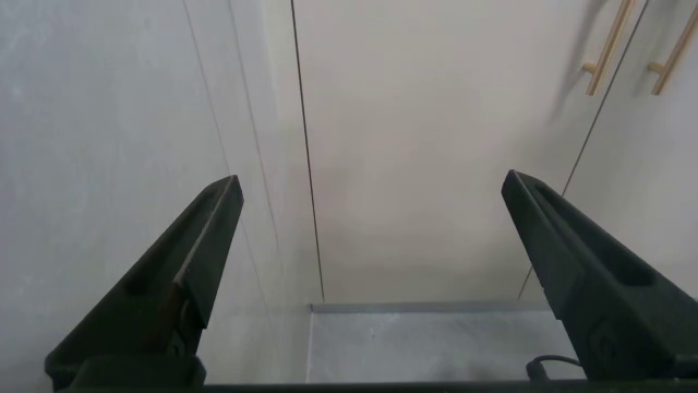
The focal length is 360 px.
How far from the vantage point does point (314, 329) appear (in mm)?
769

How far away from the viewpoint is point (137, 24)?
0.586ft

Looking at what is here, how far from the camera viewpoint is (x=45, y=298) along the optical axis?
0.132 meters

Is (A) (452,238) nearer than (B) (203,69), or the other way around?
(B) (203,69)

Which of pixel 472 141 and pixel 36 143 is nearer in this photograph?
pixel 36 143

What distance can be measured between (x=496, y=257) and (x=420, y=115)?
331 millimetres

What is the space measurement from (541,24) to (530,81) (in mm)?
65

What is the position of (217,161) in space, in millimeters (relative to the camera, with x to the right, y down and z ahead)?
(-102, -30, 277)

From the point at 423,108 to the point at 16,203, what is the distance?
1.312 ft

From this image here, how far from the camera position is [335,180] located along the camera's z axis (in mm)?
501

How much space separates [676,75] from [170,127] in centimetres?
57.2

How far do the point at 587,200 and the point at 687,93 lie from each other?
0.184 metres

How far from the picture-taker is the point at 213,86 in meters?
0.266

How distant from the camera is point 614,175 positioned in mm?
533

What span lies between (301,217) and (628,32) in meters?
0.469

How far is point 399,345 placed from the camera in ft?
2.436

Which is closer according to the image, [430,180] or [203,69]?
[203,69]

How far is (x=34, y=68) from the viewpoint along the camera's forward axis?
0.125 m

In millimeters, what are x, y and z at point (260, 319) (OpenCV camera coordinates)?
(-97, 131, 391)

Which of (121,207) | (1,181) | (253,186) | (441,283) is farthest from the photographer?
(441,283)

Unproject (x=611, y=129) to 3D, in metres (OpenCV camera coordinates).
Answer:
(0.360, -0.097, 0.481)

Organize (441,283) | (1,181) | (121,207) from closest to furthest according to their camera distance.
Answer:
(1,181), (121,207), (441,283)

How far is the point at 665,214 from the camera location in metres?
0.593
